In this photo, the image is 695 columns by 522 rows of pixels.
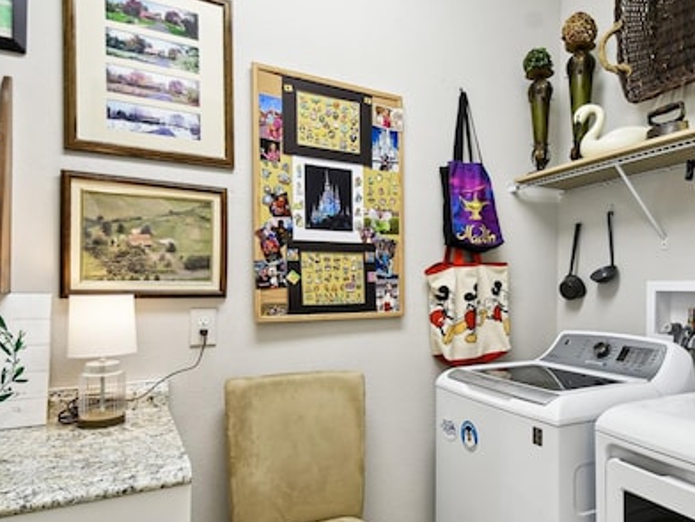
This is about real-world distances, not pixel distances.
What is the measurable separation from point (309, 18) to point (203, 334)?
1.16 meters

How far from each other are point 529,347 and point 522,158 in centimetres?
86

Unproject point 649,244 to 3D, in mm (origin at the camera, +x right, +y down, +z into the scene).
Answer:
(1193, -68, 1860)

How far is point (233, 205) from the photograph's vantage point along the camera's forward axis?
1.78 metres

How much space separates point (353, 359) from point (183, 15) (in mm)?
1264

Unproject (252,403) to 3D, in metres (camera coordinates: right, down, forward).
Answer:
(-0.29, 0.46, 1.67)

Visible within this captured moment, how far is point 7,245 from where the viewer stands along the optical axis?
4.70ft

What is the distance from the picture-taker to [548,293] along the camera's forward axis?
89.2 inches

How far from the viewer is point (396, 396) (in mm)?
1968

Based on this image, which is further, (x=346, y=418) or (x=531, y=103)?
(x=531, y=103)

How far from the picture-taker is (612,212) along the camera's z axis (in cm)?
202

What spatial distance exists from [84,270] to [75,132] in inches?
15.5

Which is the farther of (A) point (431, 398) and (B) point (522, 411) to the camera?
(A) point (431, 398)

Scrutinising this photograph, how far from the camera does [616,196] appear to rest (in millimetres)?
2010

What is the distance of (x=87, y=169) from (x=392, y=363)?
1.18 metres

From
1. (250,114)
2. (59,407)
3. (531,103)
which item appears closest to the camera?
(59,407)

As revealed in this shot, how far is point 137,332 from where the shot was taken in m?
1.65

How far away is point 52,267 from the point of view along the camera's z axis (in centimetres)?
159

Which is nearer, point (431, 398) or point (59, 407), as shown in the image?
point (59, 407)

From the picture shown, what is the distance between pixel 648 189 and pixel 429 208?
0.87m

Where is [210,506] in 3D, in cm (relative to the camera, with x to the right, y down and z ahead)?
(-43, 80, 172)

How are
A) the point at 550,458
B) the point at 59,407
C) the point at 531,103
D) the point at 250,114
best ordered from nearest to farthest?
the point at 550,458 → the point at 59,407 → the point at 250,114 → the point at 531,103

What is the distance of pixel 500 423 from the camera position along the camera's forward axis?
4.79 ft
